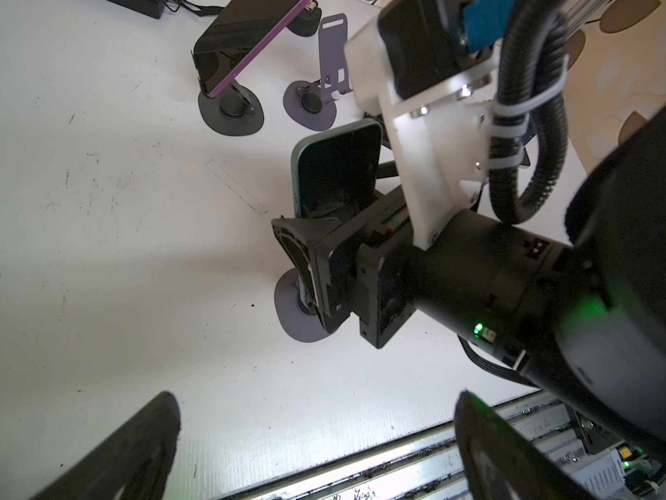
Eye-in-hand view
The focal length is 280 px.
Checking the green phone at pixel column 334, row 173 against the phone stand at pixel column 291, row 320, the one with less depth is the green phone.
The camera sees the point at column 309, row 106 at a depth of 16.3 in.
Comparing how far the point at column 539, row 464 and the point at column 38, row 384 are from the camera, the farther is the point at column 38, row 384.
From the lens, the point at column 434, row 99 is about 4.0 in away.
